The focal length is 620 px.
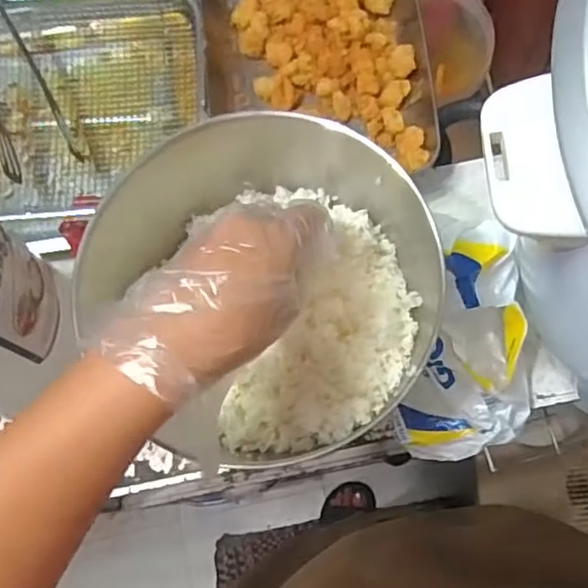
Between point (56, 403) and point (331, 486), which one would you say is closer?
point (56, 403)

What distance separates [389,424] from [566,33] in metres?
0.32

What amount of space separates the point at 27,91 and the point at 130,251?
0.23 m

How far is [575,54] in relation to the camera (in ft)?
0.96

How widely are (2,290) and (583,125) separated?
357 millimetres

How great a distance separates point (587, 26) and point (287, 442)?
1.036 feet

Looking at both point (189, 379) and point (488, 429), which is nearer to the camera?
point (189, 379)

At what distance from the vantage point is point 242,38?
618 millimetres

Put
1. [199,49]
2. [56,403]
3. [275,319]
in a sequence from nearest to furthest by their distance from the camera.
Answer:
[56,403] < [275,319] < [199,49]

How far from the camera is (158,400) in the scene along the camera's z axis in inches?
10.82

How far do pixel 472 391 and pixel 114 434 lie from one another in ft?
0.93

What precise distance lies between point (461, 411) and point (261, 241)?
9.30 inches

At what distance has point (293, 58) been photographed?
0.60 meters

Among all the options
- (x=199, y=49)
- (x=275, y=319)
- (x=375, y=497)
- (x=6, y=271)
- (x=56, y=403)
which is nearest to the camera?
(x=56, y=403)

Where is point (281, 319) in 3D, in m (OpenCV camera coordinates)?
(-0.006, 0.014, 0.321)

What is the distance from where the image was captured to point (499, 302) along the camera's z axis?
1.533ft

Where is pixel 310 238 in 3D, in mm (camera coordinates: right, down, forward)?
(10, -30, 350)

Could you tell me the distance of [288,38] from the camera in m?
0.61

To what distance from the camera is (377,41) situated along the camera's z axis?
59.7 cm

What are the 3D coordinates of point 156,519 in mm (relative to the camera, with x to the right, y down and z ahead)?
(-281, 471, 1289)

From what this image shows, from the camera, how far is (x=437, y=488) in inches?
47.49

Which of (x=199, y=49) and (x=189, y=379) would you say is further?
(x=199, y=49)

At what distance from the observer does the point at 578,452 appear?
0.85m
